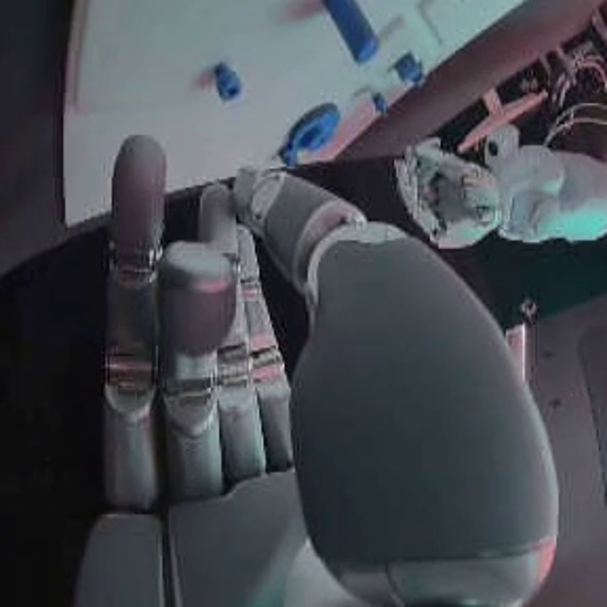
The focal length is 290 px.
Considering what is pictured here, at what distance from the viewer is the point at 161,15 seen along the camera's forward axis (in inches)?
3.49

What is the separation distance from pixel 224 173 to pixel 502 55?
1.672ft

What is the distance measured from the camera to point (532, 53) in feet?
1.315

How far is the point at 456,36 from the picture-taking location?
23.8cm

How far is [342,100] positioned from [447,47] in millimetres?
148

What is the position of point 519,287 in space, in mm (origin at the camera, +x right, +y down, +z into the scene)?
(2122, -122, 2292)

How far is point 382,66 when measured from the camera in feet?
0.789

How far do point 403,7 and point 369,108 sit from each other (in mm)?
171

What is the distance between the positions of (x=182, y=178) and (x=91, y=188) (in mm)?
88

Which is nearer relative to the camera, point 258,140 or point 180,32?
point 180,32

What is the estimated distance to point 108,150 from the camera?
5.64 inches

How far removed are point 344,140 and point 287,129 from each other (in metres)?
0.158

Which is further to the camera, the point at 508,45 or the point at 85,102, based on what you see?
the point at 508,45

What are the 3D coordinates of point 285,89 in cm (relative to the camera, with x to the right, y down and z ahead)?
(-1.5, -13.8, 20.2)

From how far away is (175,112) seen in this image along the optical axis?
5.96 inches

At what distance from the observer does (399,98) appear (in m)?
0.351

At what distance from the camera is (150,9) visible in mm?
83

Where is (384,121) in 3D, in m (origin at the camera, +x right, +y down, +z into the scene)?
(0.132, -0.240, 0.415)

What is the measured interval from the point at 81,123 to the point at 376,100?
0.277 meters

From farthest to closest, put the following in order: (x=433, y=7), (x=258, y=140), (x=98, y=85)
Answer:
(x=258, y=140) → (x=433, y=7) → (x=98, y=85)

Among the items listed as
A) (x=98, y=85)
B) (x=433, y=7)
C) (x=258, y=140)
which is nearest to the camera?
(x=98, y=85)

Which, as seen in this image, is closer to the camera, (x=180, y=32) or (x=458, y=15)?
(x=180, y=32)

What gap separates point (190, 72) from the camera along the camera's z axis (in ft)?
0.425
